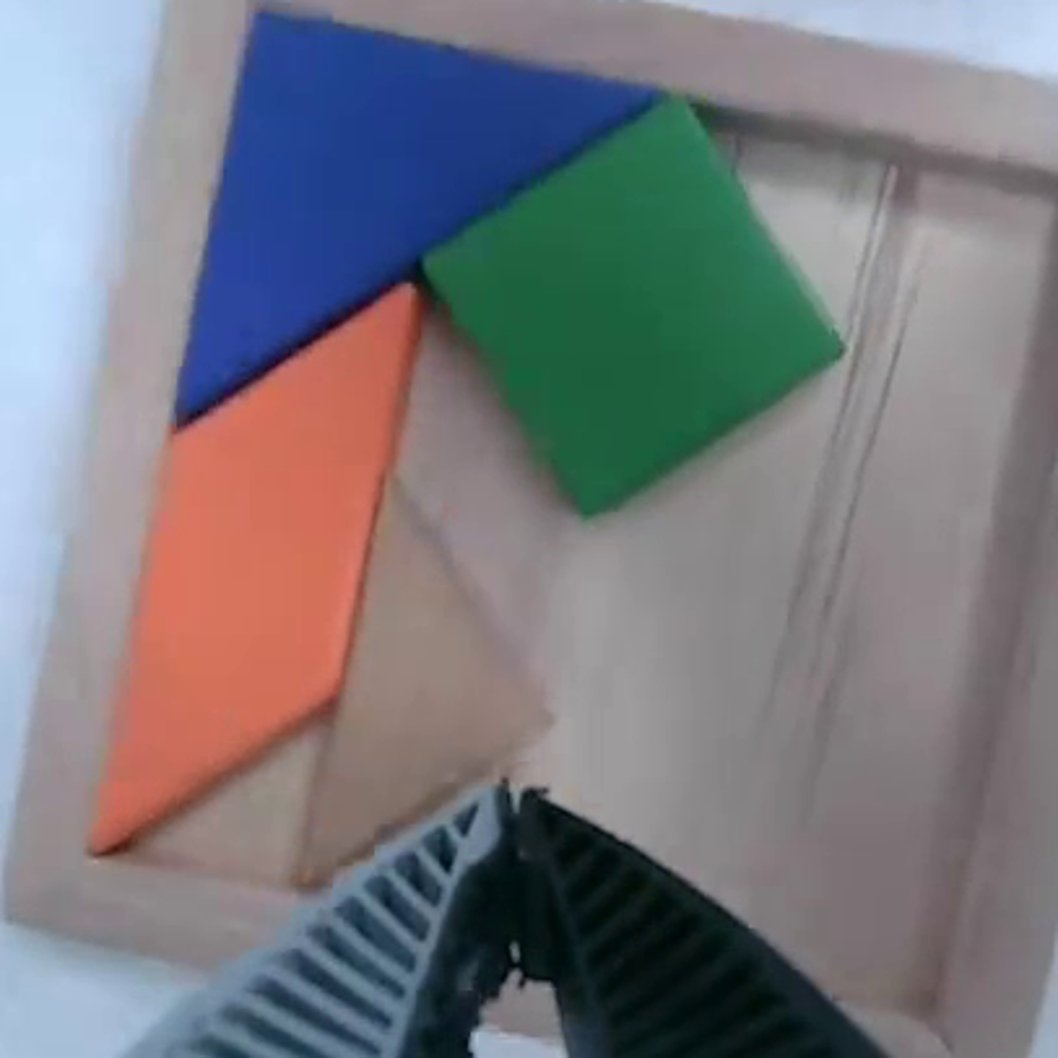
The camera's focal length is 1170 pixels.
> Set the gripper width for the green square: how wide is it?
4.0 centimetres
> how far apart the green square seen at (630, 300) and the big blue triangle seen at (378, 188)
3.6 centimetres
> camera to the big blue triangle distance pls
15.3 centimetres
